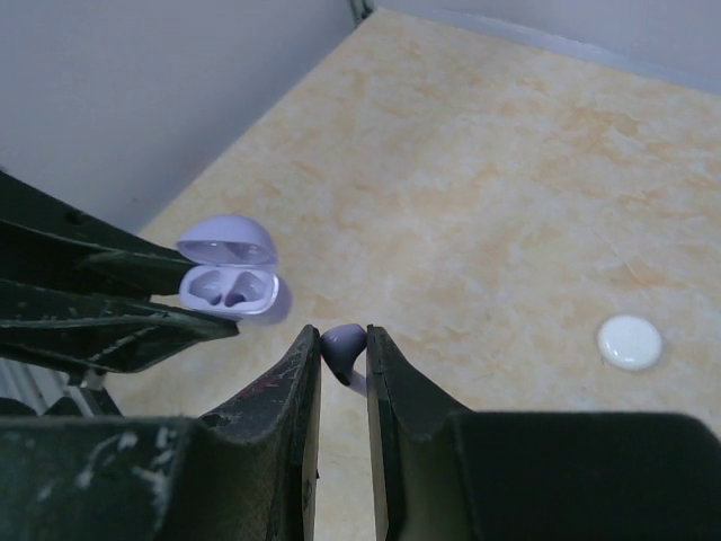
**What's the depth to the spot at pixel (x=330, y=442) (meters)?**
0.422 m

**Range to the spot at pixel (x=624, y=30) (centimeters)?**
52.5 cm

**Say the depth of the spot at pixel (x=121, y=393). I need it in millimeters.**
516 mm

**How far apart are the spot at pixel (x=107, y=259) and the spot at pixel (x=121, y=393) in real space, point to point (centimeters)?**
38.3 cm

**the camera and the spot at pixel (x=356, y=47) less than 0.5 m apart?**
no

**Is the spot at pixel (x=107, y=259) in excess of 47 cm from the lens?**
no

